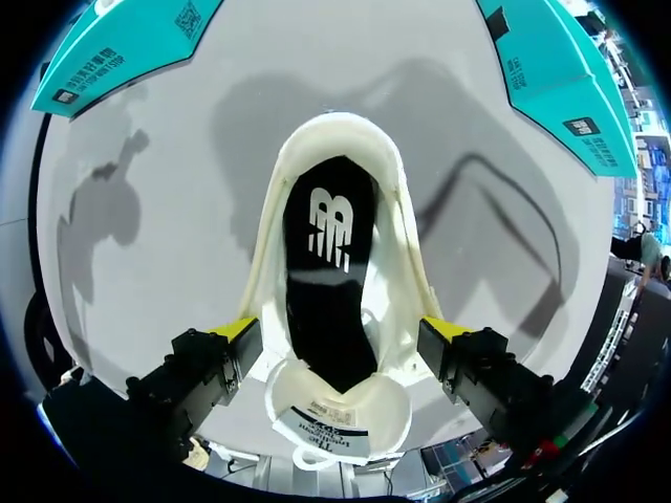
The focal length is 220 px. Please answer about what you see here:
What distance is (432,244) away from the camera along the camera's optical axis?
8.02 inches

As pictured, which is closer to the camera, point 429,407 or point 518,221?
point 518,221

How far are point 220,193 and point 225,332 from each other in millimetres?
142

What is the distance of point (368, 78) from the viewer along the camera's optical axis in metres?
0.172

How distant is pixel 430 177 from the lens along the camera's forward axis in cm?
19.3

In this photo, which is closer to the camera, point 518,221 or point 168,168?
point 168,168

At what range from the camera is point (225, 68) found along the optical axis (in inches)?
6.16

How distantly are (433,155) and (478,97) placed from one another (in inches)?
4.37

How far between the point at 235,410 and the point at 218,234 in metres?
0.253

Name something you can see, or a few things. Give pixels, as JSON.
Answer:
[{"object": "white sneaker", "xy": [336, 157]}, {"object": "black insole", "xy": [327, 284]}]

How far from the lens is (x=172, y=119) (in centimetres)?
16.0

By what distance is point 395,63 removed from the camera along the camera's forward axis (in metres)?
0.170

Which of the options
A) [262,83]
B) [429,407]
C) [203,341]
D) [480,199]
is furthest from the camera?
[429,407]

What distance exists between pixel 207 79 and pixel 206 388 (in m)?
0.262

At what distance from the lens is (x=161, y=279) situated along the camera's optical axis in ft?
0.612

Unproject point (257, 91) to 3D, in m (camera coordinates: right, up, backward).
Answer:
(-0.079, 0.143, -0.166)

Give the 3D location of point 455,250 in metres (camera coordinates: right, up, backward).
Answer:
(0.118, -0.010, -0.207)

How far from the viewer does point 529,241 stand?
0.710 ft
